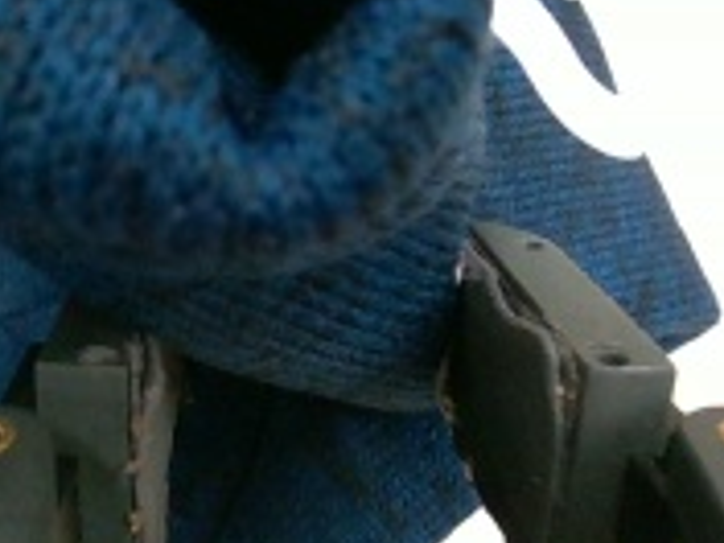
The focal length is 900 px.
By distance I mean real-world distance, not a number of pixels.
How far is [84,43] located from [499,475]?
5.7 centimetres

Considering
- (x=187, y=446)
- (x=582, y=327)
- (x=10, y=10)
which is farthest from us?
(x=187, y=446)

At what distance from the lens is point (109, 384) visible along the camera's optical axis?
7.3cm

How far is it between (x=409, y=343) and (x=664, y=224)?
68 mm

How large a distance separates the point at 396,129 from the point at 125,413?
33mm

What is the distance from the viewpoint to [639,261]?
0.14m

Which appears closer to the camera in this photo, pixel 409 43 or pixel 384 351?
pixel 409 43

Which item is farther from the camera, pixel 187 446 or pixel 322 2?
pixel 187 446

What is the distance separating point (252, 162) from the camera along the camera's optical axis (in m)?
0.06

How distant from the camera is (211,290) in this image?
0.08 m

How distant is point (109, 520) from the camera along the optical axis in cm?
7.6

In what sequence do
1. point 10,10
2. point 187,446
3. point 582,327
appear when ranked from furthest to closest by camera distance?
point 187,446 > point 582,327 > point 10,10

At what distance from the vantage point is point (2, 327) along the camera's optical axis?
143 millimetres

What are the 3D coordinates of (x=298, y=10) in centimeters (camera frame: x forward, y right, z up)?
(7.3, -0.5, 2.2)

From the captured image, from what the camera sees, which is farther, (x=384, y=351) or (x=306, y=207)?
(x=384, y=351)

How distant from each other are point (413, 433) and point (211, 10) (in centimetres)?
6.3

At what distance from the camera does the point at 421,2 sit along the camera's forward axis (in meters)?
0.07

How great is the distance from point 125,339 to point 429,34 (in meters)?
0.04

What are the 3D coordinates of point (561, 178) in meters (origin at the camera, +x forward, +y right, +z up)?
(0.131, 0.028, 0.013)

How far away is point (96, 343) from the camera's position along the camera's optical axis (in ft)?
0.25

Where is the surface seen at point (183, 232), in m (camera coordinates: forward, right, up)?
(0.063, -0.013, 0.003)

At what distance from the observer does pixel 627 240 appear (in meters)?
0.14

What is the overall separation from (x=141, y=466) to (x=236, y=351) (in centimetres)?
1.5
